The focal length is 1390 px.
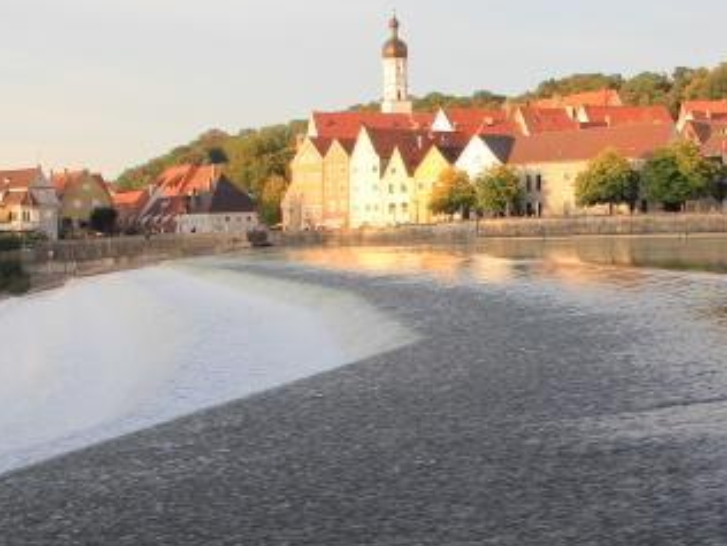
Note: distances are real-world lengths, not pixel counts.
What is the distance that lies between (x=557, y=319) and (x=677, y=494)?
20735mm

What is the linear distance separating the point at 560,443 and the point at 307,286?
1786 inches

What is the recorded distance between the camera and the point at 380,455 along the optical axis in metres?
14.3

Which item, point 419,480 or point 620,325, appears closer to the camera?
point 419,480

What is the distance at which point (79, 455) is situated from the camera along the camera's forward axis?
16.1 metres

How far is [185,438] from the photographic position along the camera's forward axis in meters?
16.6

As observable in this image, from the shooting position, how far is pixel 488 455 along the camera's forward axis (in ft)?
45.4

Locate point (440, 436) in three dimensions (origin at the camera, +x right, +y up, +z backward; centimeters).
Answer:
(85, -180, -1533)

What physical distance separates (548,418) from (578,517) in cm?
553

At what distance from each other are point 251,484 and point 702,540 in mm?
4935

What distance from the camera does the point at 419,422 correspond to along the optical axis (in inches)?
652

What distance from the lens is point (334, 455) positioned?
47.7 ft

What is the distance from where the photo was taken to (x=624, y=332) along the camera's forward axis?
2717 cm

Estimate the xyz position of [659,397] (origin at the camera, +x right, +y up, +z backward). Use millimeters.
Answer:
(3782, -1583, -17534)

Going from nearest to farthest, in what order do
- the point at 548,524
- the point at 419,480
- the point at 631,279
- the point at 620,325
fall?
the point at 548,524 < the point at 419,480 < the point at 620,325 < the point at 631,279

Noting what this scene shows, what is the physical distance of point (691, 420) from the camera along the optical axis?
50.5 ft

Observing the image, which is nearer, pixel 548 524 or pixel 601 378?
pixel 548 524

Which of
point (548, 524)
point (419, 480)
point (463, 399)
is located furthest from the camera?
point (463, 399)

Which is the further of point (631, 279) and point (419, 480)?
point (631, 279)

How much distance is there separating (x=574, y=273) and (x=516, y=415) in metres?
40.3

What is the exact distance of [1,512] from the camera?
12.7 metres

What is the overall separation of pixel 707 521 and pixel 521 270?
51583 millimetres

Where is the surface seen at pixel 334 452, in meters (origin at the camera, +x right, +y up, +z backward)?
(-0.30, -1.89, -14.70)
